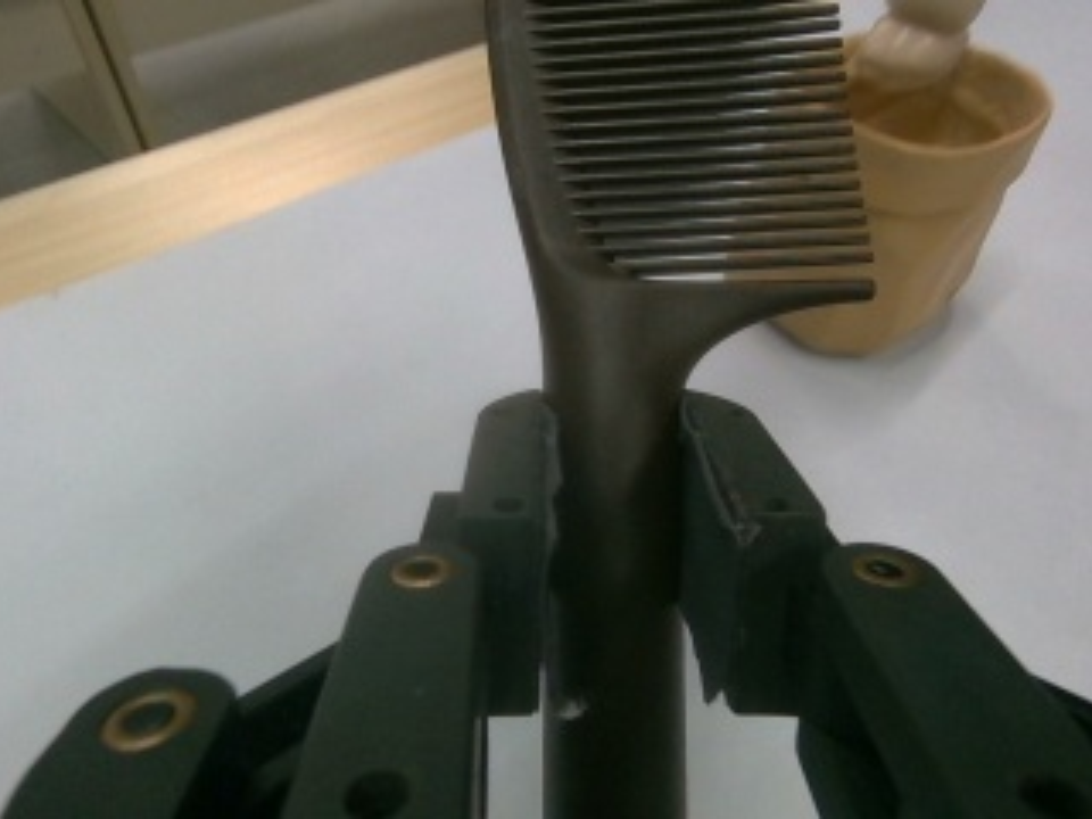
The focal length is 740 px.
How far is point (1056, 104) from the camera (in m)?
0.366
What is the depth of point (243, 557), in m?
0.187
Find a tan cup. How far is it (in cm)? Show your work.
Position in the image: (946, 124)
Endpoints: (827, 348), (975, 52)
Span in the image = sqrt((975 - 827)^2 + (348 - 52)^2) = 331 px
True span: about 9.8 cm
Depth = focal length * true span / span in the image = 740 * 9.8 / 331 = 21.9 cm
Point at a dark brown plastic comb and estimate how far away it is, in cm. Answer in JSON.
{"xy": [673, 100], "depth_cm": 9.0}
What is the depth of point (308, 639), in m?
0.175
